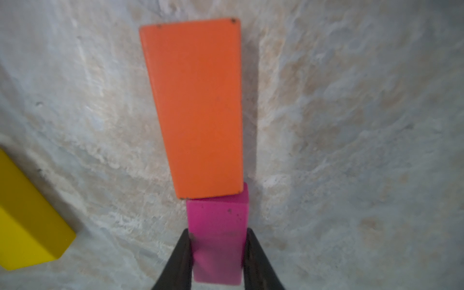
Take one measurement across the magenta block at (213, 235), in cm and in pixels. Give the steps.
Actual size ~ 2.8 cm
Edge pixels: (190, 238), (246, 233)
Size in pixels = sqrt((246 - 190)**2 + (238 - 233)**2) = 56 px
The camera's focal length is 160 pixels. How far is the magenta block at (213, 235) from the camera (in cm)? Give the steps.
Depth = focal length * actual size / size in pixels = 160 * 2.8 / 56 = 8.0 cm
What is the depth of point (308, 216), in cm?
11.1
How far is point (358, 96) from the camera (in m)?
0.077
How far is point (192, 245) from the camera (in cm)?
8.2
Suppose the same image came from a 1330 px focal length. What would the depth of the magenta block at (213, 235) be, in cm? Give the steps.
Depth = focal length * actual size / size in pixels = 1330 * 2.8 / 56 = 66.5 cm
